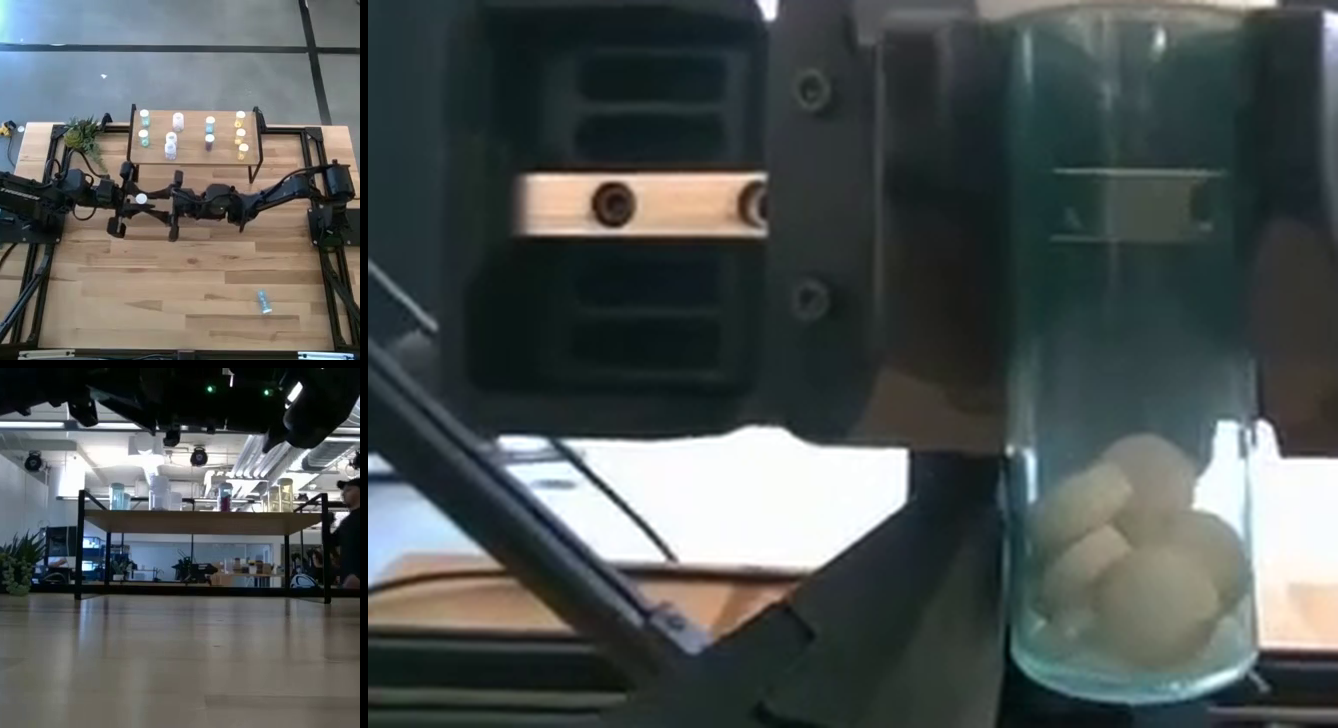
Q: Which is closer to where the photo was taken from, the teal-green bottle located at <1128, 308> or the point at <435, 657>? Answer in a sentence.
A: That's the teal-green bottle located at <1128, 308>.
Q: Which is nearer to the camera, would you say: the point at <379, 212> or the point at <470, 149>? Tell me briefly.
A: Should be the point at <470, 149>.
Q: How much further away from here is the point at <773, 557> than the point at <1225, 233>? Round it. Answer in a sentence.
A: It's 58 cm farther away.
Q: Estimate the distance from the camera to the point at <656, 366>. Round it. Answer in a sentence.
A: The camera is 15 cm from the point at <656, 366>.
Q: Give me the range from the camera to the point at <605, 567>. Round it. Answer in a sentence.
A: It's about 48 cm away.
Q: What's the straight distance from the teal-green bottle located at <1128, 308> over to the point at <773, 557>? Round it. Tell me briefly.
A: 59 cm
